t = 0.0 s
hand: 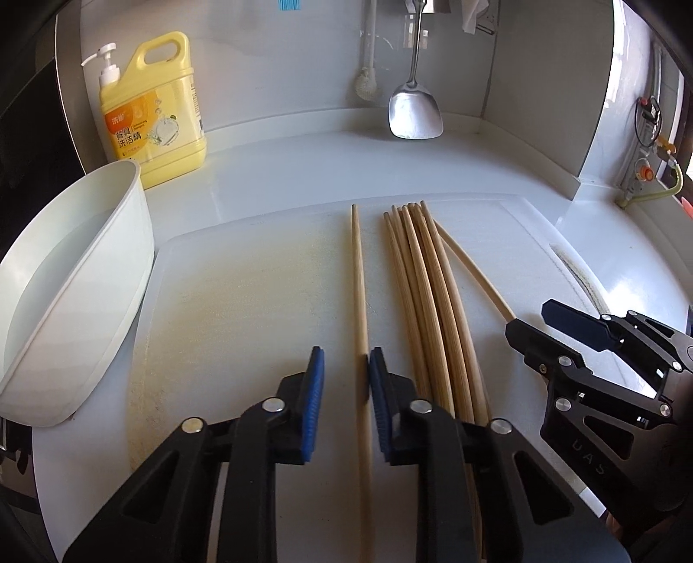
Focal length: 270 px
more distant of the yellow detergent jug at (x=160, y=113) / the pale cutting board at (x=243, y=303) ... The yellow detergent jug
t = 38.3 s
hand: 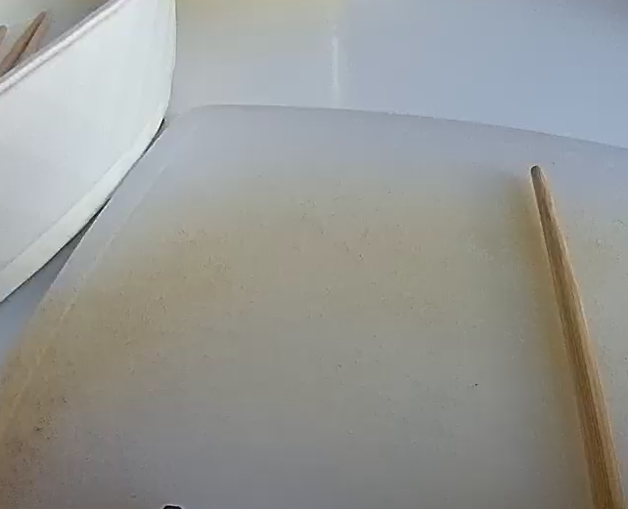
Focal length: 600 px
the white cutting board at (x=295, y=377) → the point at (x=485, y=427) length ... 5 cm
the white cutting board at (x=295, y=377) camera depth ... 15 cm
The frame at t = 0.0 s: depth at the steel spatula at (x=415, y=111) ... 33 cm
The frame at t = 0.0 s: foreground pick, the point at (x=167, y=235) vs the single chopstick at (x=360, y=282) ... The single chopstick at (x=360, y=282)
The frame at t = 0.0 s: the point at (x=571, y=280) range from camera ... 17 cm
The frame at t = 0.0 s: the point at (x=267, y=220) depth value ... 21 cm
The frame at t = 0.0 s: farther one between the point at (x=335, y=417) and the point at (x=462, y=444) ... The point at (x=335, y=417)
